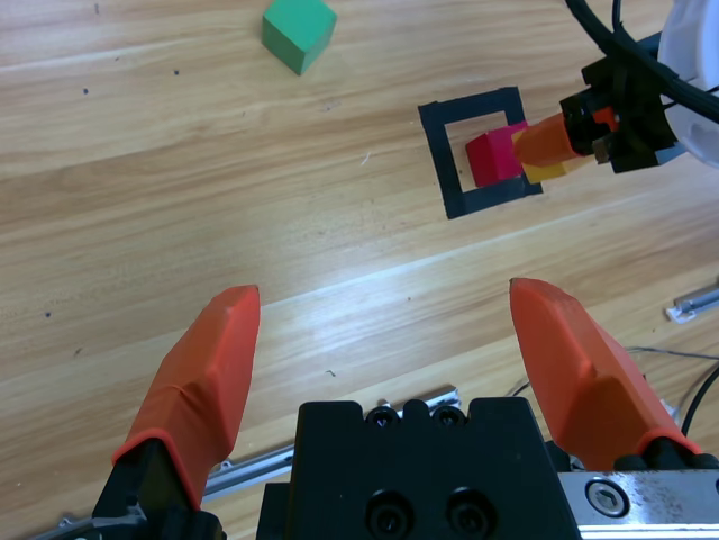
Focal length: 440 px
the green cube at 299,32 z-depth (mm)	323
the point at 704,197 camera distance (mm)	460
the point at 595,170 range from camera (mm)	429
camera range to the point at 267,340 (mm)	357
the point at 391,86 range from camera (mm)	382
